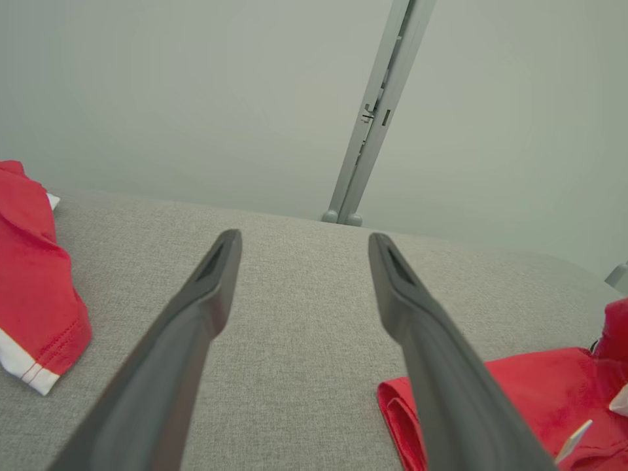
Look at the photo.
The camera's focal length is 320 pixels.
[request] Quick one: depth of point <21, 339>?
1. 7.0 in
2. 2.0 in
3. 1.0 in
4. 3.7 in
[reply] 1. 7.0 in
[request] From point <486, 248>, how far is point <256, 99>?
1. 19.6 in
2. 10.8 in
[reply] 1. 19.6 in
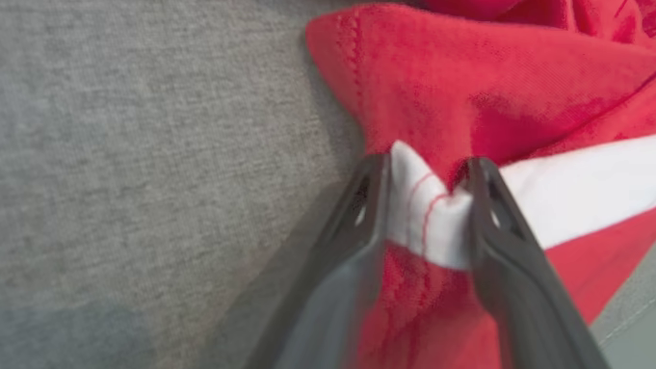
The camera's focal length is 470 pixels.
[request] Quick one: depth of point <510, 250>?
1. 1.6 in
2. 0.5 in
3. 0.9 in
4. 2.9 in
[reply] 4. 2.9 in
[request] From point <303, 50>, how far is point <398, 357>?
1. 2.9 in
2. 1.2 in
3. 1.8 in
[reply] 1. 2.9 in
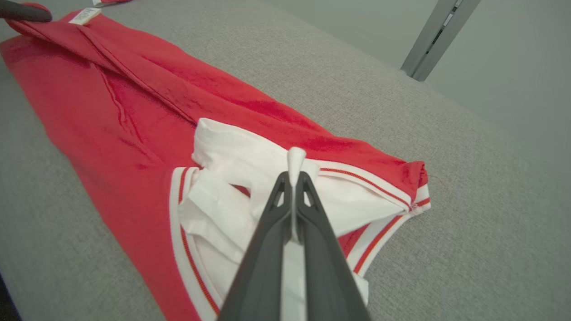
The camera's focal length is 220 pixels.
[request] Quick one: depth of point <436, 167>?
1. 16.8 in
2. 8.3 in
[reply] 2. 8.3 in
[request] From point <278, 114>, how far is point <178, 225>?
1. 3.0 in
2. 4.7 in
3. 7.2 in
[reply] 2. 4.7 in
